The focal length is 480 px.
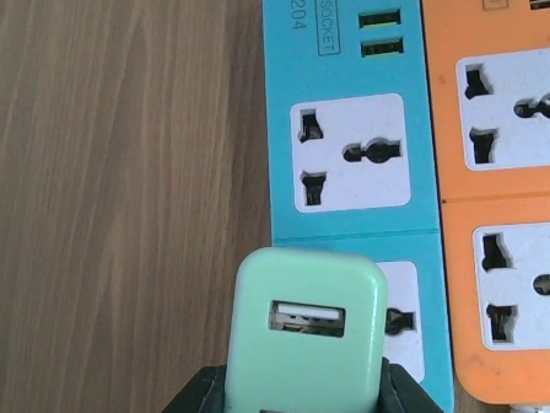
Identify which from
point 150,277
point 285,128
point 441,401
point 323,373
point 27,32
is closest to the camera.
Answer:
point 323,373

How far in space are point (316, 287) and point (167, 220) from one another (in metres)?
0.12

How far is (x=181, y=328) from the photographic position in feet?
0.58

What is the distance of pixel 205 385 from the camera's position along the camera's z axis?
0.265ft

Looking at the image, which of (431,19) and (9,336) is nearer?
(431,19)

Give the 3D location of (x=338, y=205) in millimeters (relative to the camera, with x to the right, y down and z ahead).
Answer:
(19, 0, 140)

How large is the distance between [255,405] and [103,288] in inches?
4.85

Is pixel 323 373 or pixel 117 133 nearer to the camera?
pixel 323 373

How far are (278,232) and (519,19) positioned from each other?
0.09 m

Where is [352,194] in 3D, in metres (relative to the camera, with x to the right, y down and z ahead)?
(0.023, -0.003, 0.140)

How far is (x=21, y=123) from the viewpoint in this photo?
203 millimetres

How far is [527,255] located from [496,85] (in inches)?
1.92

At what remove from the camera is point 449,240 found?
0.435 feet

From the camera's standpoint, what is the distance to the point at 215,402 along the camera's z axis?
7.8 cm

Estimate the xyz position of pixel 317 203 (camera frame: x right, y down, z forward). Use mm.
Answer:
(13, -1, 143)

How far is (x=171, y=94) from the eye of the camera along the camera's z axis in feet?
0.63

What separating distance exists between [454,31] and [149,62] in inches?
4.60

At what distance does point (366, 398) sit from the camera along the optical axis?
0.07 meters

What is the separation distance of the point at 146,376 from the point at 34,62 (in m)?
0.14

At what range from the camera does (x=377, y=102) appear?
0.14 metres

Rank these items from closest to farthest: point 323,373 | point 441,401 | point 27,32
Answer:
point 323,373 < point 441,401 < point 27,32

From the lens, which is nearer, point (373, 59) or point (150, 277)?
point (373, 59)

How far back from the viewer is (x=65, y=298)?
0.613 feet
